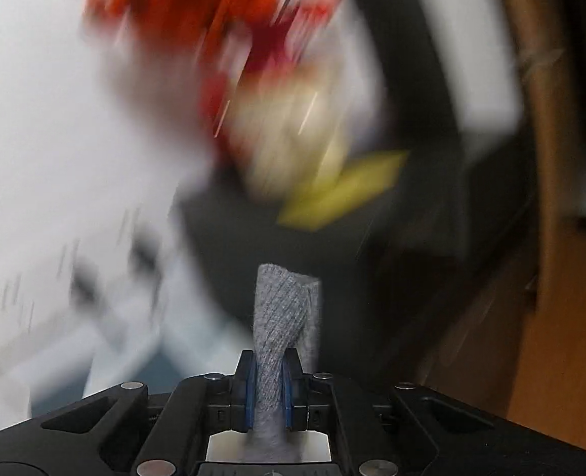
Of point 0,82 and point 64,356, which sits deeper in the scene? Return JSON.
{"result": "point 64,356"}

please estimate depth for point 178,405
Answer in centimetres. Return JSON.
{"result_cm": 7.8}

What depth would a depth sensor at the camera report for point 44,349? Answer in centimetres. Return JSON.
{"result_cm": 38.4}

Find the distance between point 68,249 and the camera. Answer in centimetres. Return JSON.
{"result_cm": 39.4}

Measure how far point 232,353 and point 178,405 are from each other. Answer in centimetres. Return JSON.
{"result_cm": 31.0}

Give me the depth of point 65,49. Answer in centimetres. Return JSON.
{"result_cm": 36.0}

